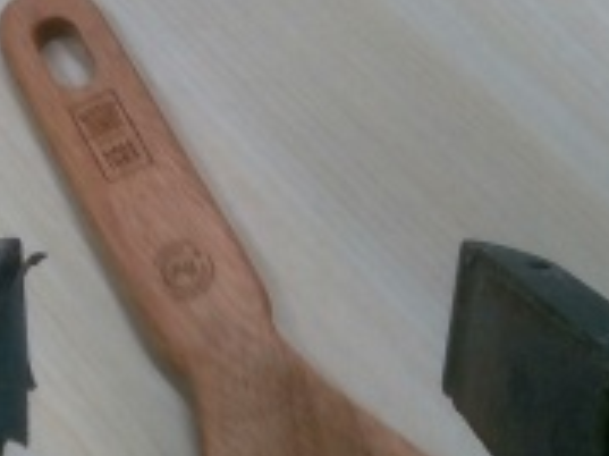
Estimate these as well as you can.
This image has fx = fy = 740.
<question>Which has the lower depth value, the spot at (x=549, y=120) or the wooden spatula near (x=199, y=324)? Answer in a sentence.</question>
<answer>I'd say the wooden spatula near (x=199, y=324).</answer>
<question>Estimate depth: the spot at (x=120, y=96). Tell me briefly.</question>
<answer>Approximately 15.9 centimeters.</answer>
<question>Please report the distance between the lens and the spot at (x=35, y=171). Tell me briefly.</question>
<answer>15.6 centimeters.</answer>
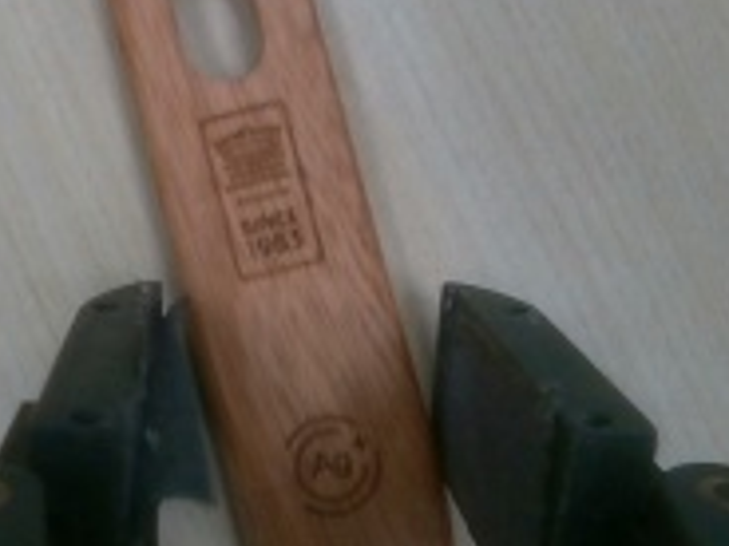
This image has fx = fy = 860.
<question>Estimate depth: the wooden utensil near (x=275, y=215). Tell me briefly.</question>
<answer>Approximately 10.8 centimeters.</answer>
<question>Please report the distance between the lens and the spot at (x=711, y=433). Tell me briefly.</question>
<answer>12.5 centimeters.</answer>
